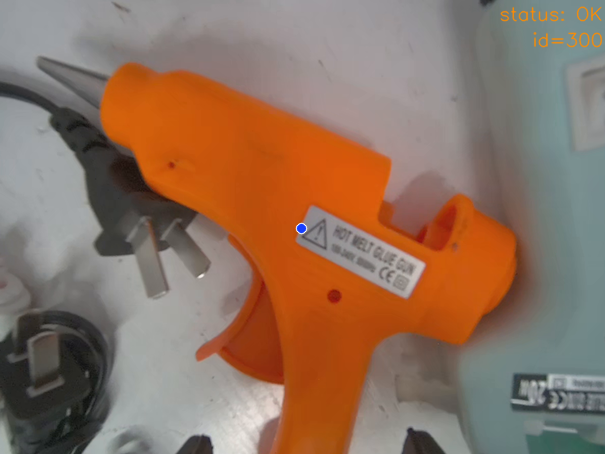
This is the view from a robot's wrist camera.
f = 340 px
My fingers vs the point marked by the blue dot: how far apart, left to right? 0.2cm to the right
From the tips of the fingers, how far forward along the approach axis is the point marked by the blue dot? 0.7cm
